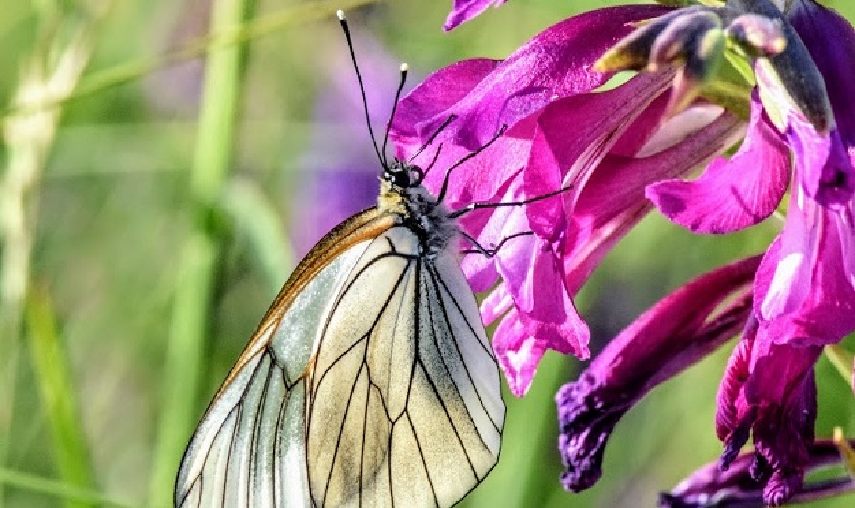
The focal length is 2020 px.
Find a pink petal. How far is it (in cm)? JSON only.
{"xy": [731, 185], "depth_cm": 17.7}
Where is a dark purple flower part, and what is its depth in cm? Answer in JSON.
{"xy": [649, 363], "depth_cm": 20.2}
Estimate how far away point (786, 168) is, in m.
0.179
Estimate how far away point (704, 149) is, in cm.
19.7
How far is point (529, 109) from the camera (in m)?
0.183
